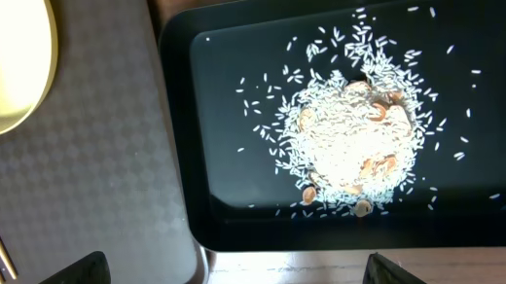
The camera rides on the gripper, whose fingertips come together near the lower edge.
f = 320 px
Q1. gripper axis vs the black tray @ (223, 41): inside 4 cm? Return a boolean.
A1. False

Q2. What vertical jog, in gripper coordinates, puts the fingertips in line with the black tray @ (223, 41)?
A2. 5.7 cm up

